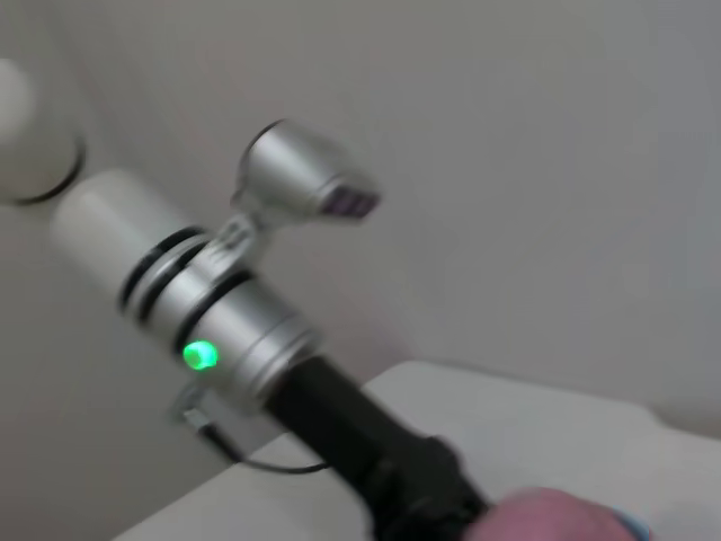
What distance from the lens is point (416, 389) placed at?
832 mm

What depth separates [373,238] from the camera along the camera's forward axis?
0.83 metres

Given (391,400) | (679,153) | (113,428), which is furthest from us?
(113,428)

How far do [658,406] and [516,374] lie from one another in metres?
0.18

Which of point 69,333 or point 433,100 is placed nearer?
point 433,100

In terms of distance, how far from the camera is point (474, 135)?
59.1 cm

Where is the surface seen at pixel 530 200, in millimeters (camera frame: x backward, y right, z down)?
(-580, 137, -61)

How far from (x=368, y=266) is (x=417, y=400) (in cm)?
18.3

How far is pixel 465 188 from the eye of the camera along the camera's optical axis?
0.64 meters

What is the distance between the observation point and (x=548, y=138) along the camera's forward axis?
53.0 cm

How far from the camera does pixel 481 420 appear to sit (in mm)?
702

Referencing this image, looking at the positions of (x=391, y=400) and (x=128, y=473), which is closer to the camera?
(x=391, y=400)

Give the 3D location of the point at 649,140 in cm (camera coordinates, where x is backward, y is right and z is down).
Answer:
(-46.4, 18.9, -8.9)

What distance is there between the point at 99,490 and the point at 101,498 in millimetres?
15

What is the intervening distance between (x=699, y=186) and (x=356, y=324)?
0.60 meters

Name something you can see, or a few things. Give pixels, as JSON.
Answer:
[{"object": "peach", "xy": [552, 517]}]

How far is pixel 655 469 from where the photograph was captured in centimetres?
52.9

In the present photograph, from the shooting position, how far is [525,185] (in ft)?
1.89
